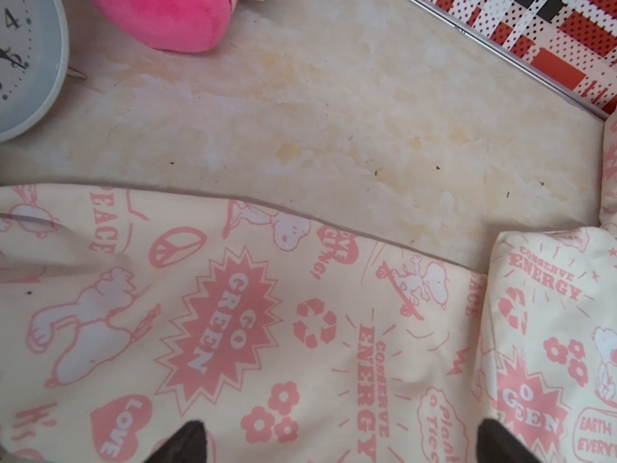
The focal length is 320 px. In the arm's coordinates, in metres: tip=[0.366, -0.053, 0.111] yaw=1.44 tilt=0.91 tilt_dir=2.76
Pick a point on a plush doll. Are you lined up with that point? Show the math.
Plush doll: at (170, 7)
Going straight down, the gripper lands at: (290, 421)
Error right in the picture ≈ -0.093 m
Error up in the picture ≈ 0.219 m
Picture right, in the arm's axes = (cos(yaw), sin(yaw)) = (cos(1.44), sin(1.44)) = (0.130, 0.991)
Picture up, in the arm's axes = (-sin(yaw), cos(yaw)) = (-0.991, 0.130)
Move = error right × picture right + error up × picture up = -0.093 × (0.130, 0.991) + 0.219 × (-0.991, 0.130) = (-0.229, -0.064) m
Goal = tip + move = (0.366, -0.053) + (-0.229, -0.064) = (0.137, -0.117) m
Distance to move = √((-0.229)² + (-0.064)²) = 0.238 m
Lined up (within 0.02 m)? 0.238 ≥ 0.02, so no
